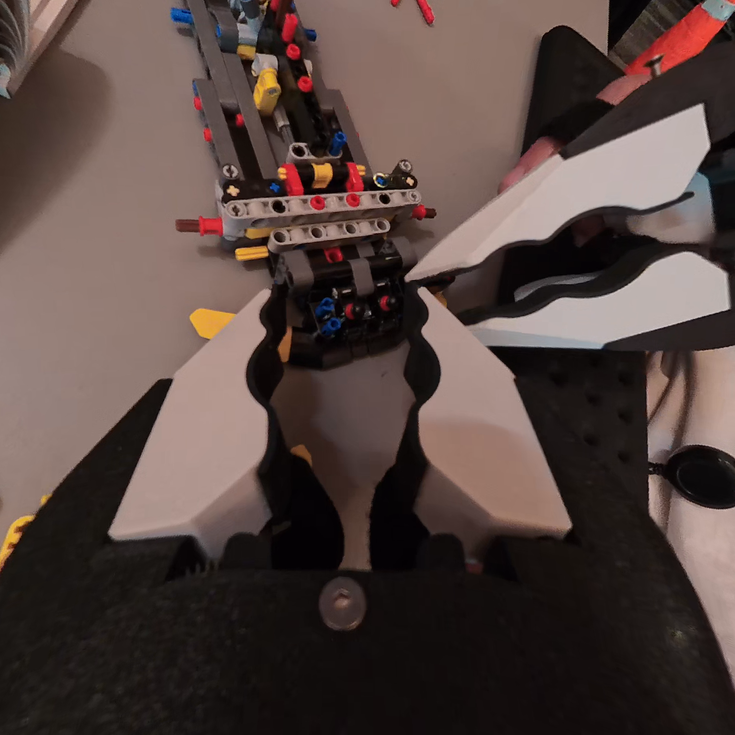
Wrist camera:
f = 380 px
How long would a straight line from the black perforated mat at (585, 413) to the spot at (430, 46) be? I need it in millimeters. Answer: around 248 millimeters
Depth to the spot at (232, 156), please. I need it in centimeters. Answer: around 15 centimeters
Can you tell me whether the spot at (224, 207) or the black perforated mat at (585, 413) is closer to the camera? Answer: the spot at (224, 207)
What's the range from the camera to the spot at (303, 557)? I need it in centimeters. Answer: around 14 centimeters
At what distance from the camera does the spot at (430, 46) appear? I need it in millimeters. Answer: around 240 millimeters
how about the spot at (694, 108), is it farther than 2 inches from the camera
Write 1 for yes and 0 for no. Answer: 1
